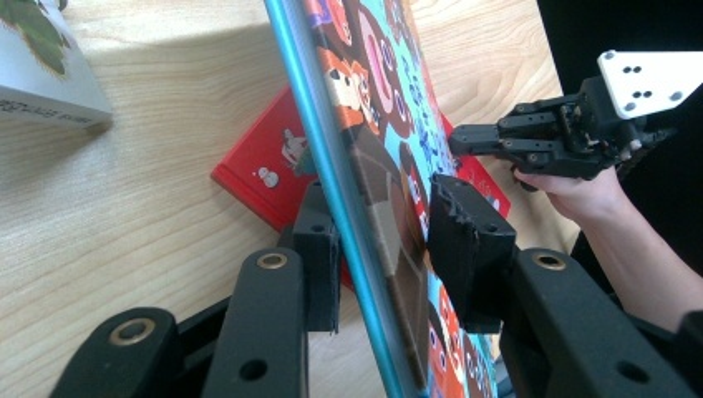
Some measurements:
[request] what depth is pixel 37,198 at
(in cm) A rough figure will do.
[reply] Close to 16 cm.
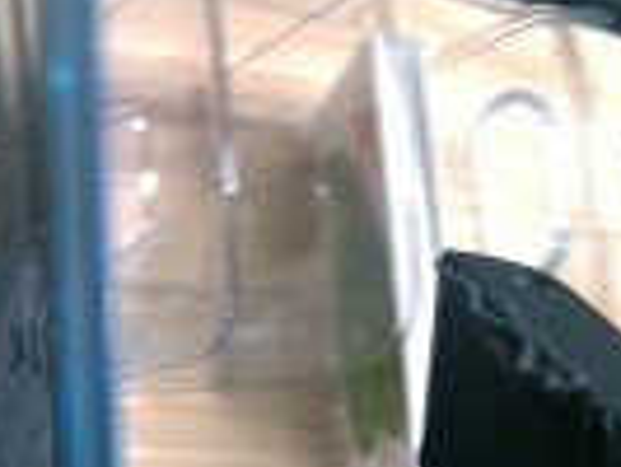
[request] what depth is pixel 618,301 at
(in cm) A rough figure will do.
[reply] Close to 66 cm.
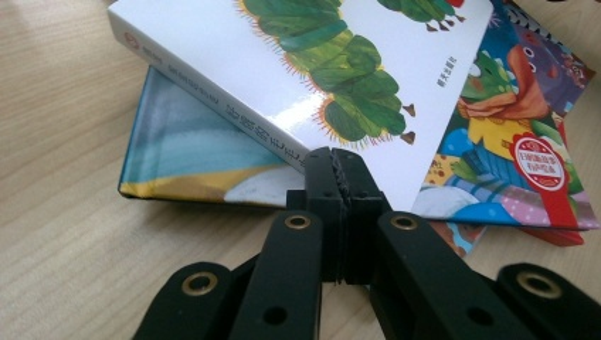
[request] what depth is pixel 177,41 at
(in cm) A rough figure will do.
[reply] Close to 11 cm.
